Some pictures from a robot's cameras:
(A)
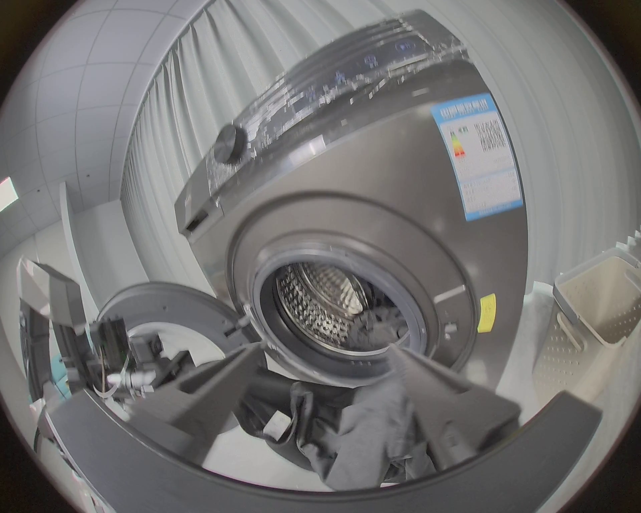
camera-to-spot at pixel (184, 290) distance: 12 inches.
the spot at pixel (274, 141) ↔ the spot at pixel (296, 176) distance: 2 inches.
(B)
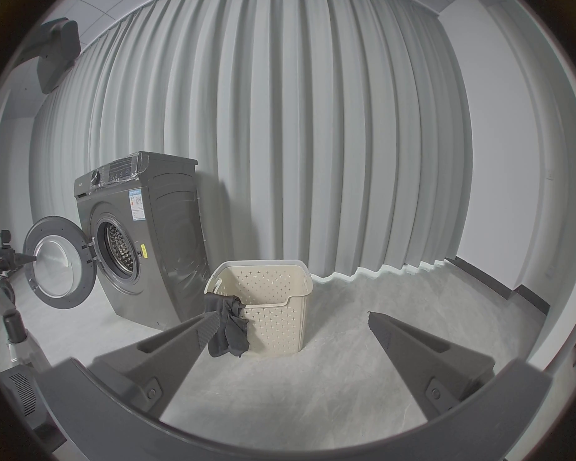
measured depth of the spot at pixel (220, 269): 26 inches.
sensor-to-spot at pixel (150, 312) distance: 24 inches.
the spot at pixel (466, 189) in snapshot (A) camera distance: 5 inches.
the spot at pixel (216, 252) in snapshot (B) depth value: 44 inches.
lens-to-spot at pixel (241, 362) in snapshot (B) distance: 22 inches.
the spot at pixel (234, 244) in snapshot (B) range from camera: 42 inches.
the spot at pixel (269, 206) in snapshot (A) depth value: 9 inches.
